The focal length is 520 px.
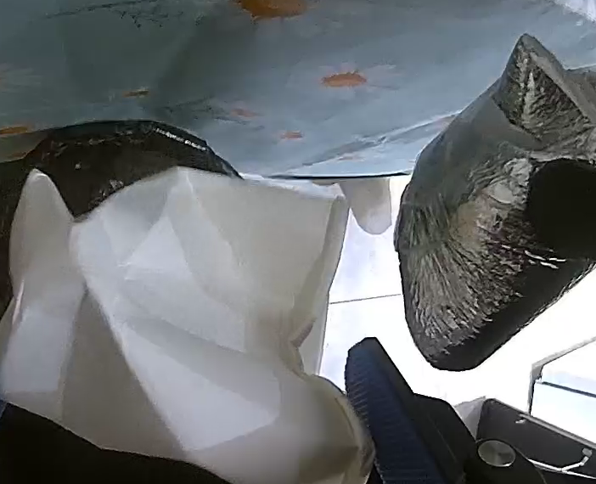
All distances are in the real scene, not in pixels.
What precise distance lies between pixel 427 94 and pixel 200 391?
0.245 metres

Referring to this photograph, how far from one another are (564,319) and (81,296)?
1.753 metres

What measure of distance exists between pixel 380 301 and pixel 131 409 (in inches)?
45.72

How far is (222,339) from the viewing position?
0.311 ft

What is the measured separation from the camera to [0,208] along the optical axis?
1.178 ft

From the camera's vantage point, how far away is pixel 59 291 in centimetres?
7.9

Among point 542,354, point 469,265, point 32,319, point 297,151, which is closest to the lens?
point 32,319

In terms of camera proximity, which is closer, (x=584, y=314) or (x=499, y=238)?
(x=499, y=238)

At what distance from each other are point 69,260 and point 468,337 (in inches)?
4.23

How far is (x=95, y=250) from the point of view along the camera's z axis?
85 mm

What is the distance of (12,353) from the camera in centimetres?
8.0

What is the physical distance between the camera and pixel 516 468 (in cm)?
7.8

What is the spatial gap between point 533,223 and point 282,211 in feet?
0.189

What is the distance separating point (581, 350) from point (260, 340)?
6.039 feet

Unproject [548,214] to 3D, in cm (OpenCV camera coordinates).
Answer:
(5.5, -0.5, 10.5)

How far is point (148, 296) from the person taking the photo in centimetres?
8.7

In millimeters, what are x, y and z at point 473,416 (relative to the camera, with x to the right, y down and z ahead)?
(517, 489, 1383)

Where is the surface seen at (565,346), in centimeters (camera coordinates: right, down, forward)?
(90.4, 34.5, 156.4)

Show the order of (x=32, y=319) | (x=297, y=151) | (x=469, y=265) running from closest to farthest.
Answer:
1. (x=32, y=319)
2. (x=469, y=265)
3. (x=297, y=151)

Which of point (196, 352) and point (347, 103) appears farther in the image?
point (347, 103)

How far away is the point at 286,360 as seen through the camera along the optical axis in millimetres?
104

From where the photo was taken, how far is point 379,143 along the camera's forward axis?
42.9 cm

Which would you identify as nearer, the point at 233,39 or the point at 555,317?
the point at 233,39
